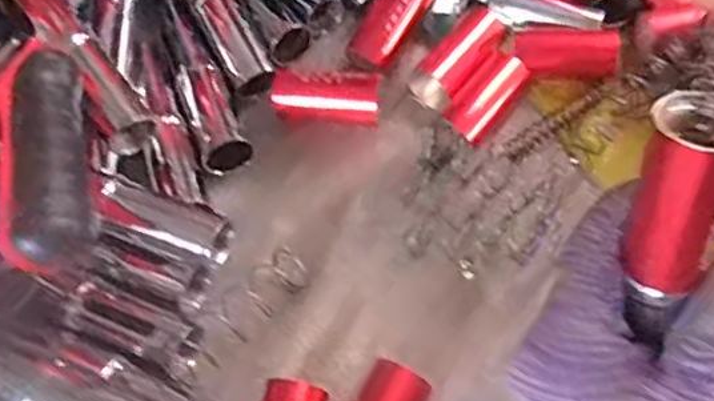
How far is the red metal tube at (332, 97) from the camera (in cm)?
42.2
